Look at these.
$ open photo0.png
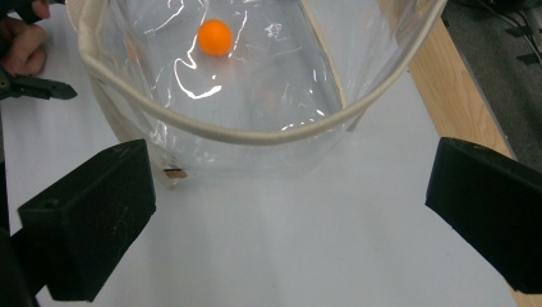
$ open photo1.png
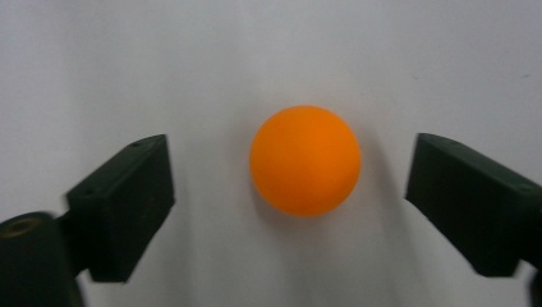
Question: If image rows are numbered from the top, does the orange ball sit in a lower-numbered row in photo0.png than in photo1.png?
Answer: yes

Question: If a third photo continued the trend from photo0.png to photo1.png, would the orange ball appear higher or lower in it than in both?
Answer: lower

